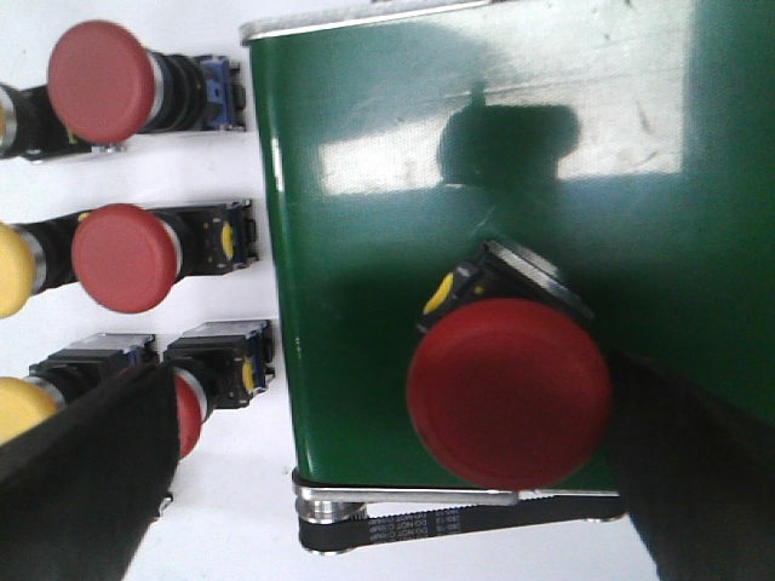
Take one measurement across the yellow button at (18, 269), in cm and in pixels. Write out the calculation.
True span: about 2.8 cm
Edges: (18, 234), (18, 310)
Apparent span = 310 - 234 = 76 px
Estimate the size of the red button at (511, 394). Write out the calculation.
True span: about 3.7 cm
Edges: (408, 394), (610, 394)
Apparent span = 610 - 408 = 202 px
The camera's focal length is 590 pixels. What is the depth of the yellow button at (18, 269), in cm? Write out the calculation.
Distance = focal length * true span / apparent span = 590 * 2.8 / 76 = 21.7 cm
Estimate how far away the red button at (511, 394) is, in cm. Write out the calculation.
Distance = focal length * true span / apparent span = 590 * 3.7 / 202 = 10.8 cm
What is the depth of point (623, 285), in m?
0.174
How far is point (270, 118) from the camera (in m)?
0.188
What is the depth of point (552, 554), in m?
0.270
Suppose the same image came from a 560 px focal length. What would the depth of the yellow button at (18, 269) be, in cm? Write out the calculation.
Distance = focal length * true span / apparent span = 560 * 2.8 / 76 = 20.6 cm
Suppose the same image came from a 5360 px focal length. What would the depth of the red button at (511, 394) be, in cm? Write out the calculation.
Distance = focal length * true span / apparent span = 5360 * 3.7 / 202 = 98.2 cm
